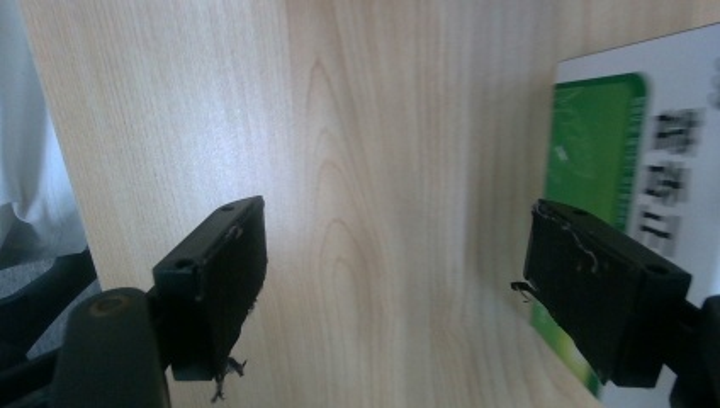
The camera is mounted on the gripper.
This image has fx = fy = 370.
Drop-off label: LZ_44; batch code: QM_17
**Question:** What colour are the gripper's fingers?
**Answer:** The gripper's fingers are black.

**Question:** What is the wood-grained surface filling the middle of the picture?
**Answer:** A wooden tabletop

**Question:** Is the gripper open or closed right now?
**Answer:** The gripper is open.

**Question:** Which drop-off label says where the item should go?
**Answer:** The drop-off label is LZ_44.

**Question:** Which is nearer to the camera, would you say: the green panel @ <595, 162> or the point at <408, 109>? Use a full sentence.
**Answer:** Comparing how far the green panel @ <595, 162> and the point at <408, 109> are from the camera, the nearer is the green panel @ <595, 162>.

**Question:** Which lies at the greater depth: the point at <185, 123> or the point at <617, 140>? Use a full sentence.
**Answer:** Between the point at <617, 140> and the point at <185, 123>, the one that lies farther from the camera is the point at <185, 123>.

